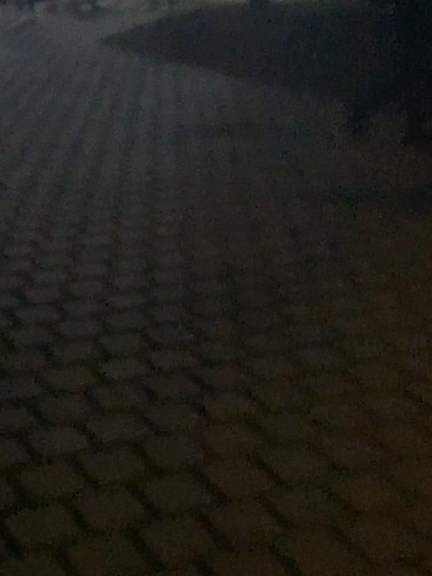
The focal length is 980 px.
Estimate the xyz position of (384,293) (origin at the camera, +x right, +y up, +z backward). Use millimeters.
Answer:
(711, -26, -4235)

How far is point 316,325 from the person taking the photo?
3.86 metres

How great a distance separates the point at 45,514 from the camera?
2.54 meters

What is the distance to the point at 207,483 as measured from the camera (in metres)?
2.73

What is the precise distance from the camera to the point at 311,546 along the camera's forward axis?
2479mm

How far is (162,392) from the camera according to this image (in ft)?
10.6

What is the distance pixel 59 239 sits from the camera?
15.6ft

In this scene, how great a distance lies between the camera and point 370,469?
9.36ft

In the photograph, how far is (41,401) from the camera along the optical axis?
3134 mm

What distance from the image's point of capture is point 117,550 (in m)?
2.41

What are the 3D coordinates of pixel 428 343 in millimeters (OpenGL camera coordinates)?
(800, -210, -3754)
